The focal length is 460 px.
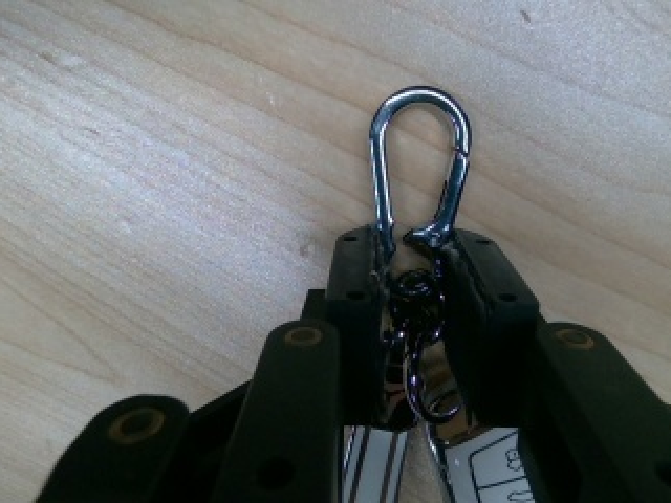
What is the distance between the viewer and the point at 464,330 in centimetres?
7.8

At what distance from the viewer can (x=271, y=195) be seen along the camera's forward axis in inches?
4.15

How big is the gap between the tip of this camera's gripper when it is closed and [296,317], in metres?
0.03

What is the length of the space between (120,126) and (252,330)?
0.06 metres

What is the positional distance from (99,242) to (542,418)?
0.10 metres

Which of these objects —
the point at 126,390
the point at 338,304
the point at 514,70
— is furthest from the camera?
the point at 126,390

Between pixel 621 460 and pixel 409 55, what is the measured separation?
0.267ft

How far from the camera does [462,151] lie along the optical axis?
9.7 centimetres

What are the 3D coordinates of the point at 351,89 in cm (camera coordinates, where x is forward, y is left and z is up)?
(9.8, -0.4, 3.5)

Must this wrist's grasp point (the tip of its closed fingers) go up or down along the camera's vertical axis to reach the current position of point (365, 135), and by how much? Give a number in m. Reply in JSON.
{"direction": "up", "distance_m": 0.032}

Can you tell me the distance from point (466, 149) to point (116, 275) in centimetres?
8.7

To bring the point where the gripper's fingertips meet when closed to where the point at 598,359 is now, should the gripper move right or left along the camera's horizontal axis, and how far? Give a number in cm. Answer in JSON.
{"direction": "right", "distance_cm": 2.0}

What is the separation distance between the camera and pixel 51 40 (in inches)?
3.97

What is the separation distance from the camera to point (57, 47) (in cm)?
10.1

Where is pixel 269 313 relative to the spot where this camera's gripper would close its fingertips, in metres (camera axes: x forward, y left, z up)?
(0.002, 0.034, -0.009)

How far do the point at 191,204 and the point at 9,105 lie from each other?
1.72 inches

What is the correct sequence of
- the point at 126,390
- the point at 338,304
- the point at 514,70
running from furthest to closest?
the point at 126,390 → the point at 514,70 → the point at 338,304

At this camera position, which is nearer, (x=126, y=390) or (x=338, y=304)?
(x=338, y=304)

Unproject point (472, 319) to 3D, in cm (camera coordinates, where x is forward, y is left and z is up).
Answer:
(7.4, -2.3, -1.1)

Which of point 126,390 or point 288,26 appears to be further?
point 126,390

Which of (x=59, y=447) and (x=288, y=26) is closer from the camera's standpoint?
(x=288, y=26)

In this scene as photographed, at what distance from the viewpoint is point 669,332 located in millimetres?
105

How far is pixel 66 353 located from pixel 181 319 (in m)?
0.03

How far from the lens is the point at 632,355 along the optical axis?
107 millimetres

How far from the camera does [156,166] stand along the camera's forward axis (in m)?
0.11

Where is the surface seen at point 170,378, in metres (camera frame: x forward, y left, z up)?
(0.120, 0.042, -0.032)

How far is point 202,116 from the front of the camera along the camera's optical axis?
0.10 meters
